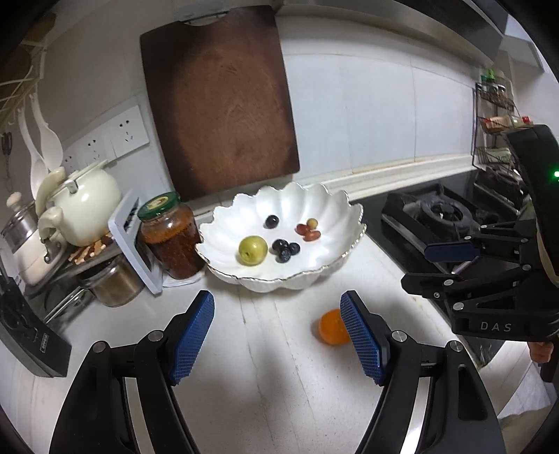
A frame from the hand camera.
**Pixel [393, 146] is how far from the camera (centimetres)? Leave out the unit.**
51.0

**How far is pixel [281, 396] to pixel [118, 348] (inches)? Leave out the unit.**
7.7

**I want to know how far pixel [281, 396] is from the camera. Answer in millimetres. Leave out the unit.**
192

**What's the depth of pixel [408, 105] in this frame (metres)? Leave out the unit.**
0.445

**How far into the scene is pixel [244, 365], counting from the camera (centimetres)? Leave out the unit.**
23.1

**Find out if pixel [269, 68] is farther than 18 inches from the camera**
no

